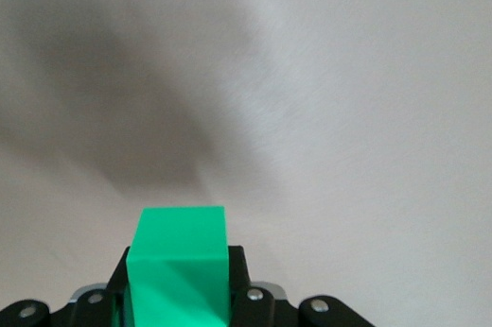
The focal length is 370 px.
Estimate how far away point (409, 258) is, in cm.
23.1
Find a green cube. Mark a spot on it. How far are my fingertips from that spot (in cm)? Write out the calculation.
Where the fingertips would meet: pixel (184, 265), depth ~ 16.4 cm
Green cube: pixel (180, 266), depth ~ 12.6 cm
Ahead = object depth - fingertip depth = 12.6 - 16.4 = -3.8 cm
Right of the fingertips ~ 0.1 cm
Down from the fingertips ~ -1.3 cm
Total distance = sqrt(ahead**2 + right**2 + down**2) = sqrt((-3.8)**2 + 0.1**2 + (-1.3)**2) = 4.0 cm
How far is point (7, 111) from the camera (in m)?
0.202
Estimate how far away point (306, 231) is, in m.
0.225
